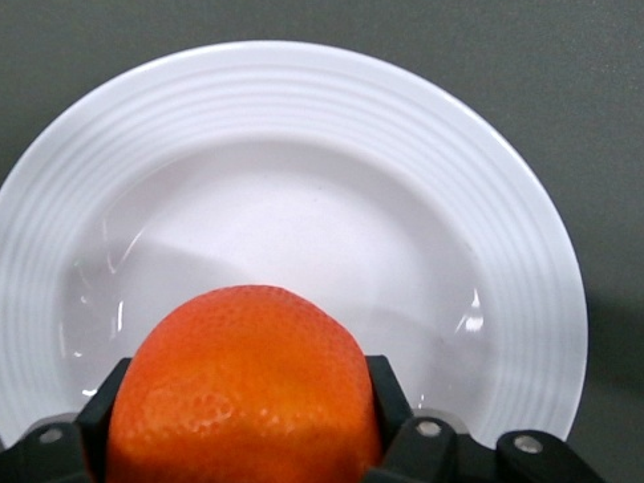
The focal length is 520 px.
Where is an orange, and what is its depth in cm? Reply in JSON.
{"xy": [244, 406], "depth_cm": 10.7}
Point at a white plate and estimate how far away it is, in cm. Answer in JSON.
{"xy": [315, 170], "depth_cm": 18.7}
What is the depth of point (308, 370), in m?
0.116
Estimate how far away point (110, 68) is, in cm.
19.8
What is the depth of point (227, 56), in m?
0.166
